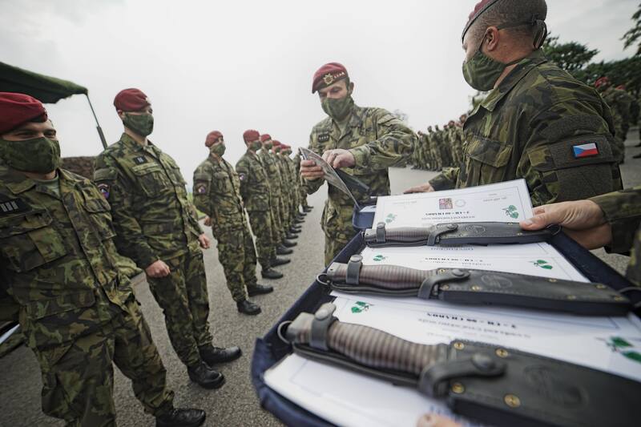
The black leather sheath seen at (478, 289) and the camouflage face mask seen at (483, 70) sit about 57 cm from each other.
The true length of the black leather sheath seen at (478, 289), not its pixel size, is 35 cm.
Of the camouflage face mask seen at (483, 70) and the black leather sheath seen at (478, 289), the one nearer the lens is the black leather sheath.
